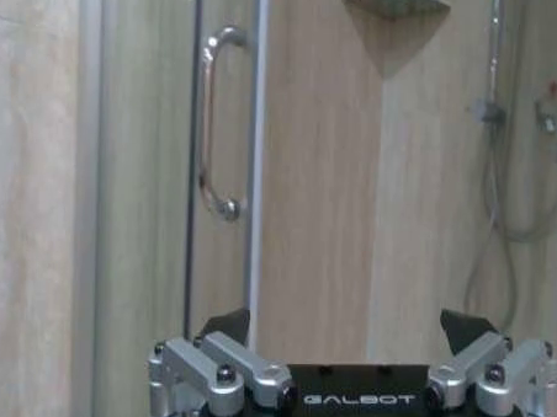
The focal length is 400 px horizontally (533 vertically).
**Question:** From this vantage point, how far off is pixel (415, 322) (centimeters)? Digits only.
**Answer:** 115

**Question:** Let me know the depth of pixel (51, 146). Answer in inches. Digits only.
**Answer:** 29

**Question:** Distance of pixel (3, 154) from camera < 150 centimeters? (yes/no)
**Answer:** yes

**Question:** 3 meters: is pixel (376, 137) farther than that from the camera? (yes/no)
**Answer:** no

